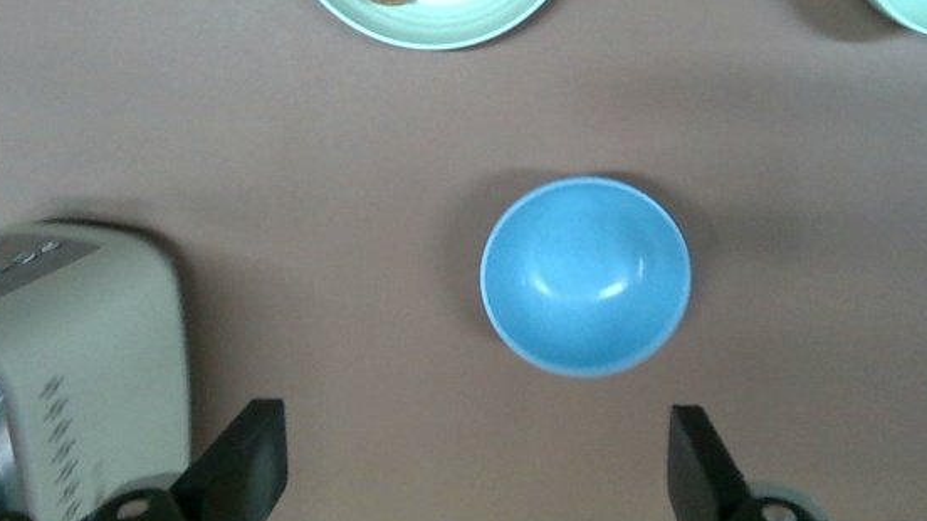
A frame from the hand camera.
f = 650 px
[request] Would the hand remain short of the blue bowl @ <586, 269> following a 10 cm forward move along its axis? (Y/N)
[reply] Y.
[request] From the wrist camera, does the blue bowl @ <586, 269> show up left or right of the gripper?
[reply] Hmm, right.
